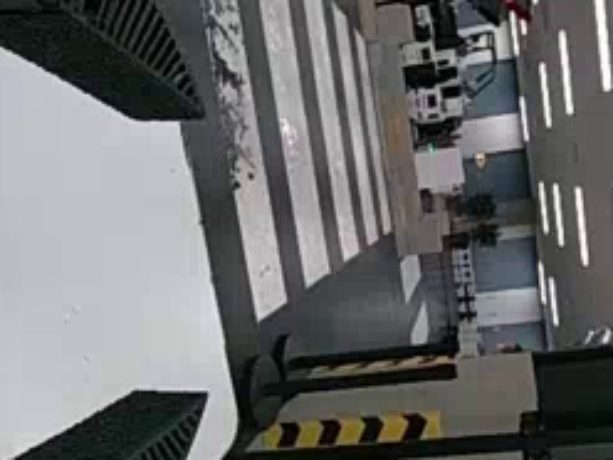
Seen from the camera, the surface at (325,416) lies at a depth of 2.46 meters.
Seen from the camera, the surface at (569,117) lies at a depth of 8.02 meters.
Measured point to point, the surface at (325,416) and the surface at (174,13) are 1.81 meters apart.
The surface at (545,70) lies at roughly 9.66 meters from the camera.
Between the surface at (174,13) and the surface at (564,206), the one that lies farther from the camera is the surface at (564,206).
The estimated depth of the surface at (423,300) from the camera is 8.66 meters.
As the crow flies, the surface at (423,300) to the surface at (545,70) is 5.01 meters.
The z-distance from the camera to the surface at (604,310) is 6.92 meters.
